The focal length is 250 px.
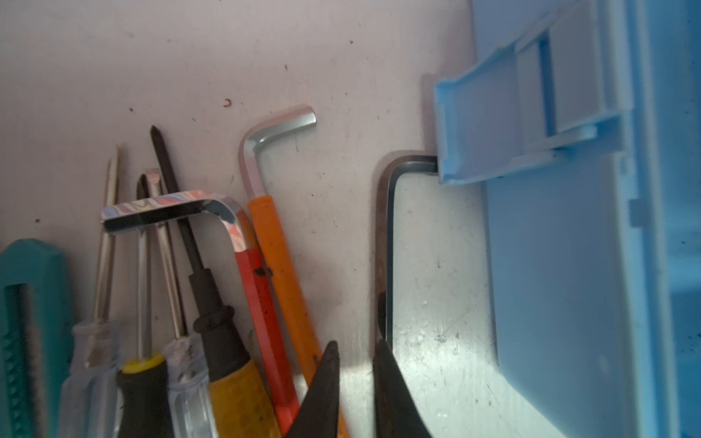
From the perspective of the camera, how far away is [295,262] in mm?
124

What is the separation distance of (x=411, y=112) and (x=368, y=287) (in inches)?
3.47

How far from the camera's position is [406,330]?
0.129 meters

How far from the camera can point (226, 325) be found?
11.1 centimetres

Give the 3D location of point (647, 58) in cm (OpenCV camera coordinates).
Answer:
(7.5, -3.8, 6.2)

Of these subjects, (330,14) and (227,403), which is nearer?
(227,403)

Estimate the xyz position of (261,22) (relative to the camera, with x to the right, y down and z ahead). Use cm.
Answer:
(-4.4, -9.1, 12.4)

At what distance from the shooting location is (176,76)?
0.119 metres

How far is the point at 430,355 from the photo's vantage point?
0.427 ft

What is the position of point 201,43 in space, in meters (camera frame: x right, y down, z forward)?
(-0.072, -0.079, 0.121)

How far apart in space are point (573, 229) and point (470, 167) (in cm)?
4.7

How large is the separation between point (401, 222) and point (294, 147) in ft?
0.211

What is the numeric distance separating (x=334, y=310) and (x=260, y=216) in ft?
0.184

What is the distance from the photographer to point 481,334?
0.437 feet

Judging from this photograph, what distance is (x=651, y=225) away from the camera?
6.3 cm

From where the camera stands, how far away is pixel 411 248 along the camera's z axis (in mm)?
130

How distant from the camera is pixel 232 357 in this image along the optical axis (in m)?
0.109

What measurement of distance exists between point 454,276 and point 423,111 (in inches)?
3.28

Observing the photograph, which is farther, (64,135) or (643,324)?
(64,135)

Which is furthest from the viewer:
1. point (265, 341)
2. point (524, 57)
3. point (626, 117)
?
point (265, 341)

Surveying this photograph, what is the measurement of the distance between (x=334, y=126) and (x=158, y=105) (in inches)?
3.25

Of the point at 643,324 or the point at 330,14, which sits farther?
the point at 330,14

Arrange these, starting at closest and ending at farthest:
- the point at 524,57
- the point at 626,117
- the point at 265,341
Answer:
the point at 626,117 < the point at 524,57 < the point at 265,341
